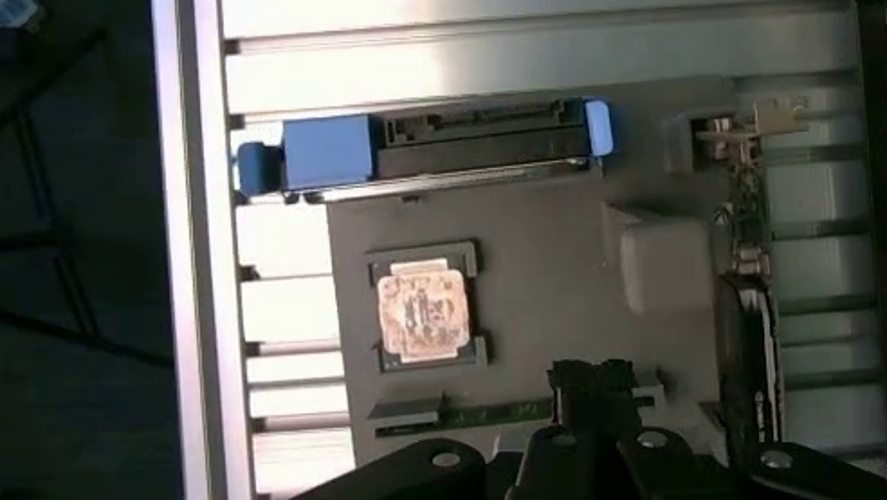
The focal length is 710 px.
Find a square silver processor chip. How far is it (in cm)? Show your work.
Position in the image: (426, 324)
Edge pixels: (417, 264), (429, 360)
Size in the image = √((429 - 417)² + (360 - 264)²) = 97 px
Real size ≈ 4.8 cm
Distance from the camera = focal length × real size / size in the image = 710 × 4.8 / 97 = 35.1 cm
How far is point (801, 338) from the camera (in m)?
0.373
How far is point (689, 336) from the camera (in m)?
0.362
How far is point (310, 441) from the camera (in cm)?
36.9
